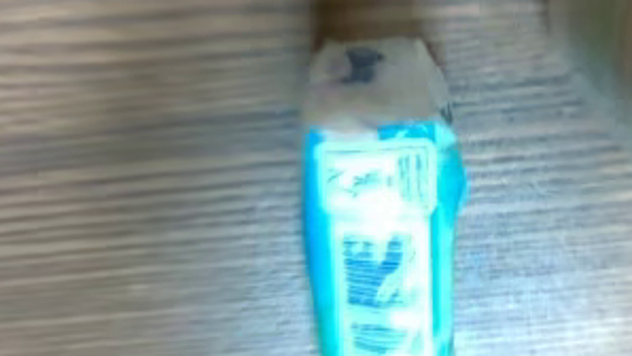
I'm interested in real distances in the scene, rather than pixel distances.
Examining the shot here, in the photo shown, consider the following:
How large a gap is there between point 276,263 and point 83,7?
7.7 cm

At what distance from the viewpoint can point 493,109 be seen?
6.22 inches

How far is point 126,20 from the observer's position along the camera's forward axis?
6.12 inches

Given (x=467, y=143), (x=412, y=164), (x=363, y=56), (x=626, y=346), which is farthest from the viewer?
(x=626, y=346)

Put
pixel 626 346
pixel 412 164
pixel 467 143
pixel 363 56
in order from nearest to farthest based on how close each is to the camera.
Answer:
pixel 412 164, pixel 363 56, pixel 467 143, pixel 626 346

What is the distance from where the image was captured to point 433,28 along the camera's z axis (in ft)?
0.495

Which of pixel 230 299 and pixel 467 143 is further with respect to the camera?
pixel 230 299

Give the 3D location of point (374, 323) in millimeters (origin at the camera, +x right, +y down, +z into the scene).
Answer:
(11, 25, 121)

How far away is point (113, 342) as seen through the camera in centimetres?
19.6

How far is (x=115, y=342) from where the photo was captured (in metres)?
0.196

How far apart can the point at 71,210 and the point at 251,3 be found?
2.79 inches

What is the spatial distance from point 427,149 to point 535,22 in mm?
61

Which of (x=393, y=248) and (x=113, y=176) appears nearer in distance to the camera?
(x=393, y=248)

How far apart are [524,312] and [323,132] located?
4.06 inches

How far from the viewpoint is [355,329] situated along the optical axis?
122mm

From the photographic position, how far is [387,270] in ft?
0.376

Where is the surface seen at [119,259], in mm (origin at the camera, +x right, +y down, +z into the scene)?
(-50, 21, 184)

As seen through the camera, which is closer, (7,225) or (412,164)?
(412,164)

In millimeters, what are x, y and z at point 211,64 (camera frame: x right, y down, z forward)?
(-23, -26, 158)

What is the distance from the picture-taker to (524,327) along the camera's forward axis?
0.185 metres

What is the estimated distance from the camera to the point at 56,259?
0.185m

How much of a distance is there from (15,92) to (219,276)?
0.217 feet

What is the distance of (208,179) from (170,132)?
0.57 inches
